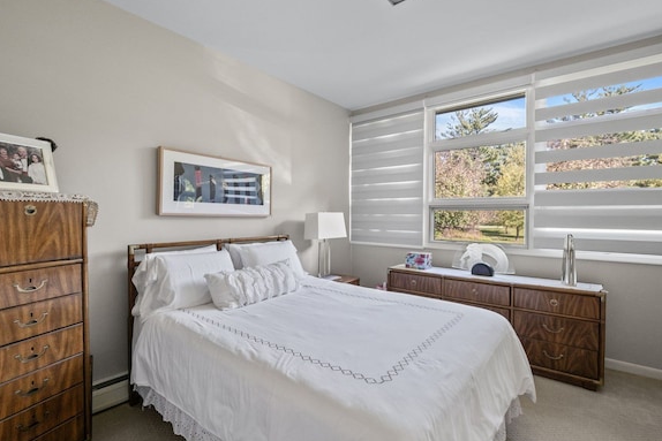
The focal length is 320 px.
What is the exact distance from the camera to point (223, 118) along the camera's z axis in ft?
9.29

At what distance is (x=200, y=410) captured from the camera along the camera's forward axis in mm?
1496

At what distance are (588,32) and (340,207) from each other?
111 inches

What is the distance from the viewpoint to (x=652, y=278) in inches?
99.9

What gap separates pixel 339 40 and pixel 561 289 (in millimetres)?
2625

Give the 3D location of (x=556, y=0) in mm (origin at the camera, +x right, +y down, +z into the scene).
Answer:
(1461, -1427, 2086)

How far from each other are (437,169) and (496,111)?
2.70 feet

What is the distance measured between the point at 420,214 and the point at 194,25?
2.80 meters

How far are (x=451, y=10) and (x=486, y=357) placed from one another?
7.17 feet

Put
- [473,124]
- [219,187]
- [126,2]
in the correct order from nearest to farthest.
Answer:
[126,2]
[219,187]
[473,124]

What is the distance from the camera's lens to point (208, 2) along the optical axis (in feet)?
7.00

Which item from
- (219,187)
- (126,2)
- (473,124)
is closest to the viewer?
(126,2)

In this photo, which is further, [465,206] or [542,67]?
[465,206]

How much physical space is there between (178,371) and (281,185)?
209 centimetres

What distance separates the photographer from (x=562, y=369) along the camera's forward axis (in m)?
2.51

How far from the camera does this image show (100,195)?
2134 millimetres

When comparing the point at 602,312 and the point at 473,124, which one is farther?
the point at 473,124

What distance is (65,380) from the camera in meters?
1.62

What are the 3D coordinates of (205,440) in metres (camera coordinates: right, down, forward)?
(-0.59, 1.03, 1.52)

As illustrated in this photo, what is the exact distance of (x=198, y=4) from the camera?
84.5 inches

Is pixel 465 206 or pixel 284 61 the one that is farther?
pixel 465 206

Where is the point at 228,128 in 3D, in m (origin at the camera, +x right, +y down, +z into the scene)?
(-0.91, -0.82, 2.88)

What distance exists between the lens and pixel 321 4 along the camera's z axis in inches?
84.3
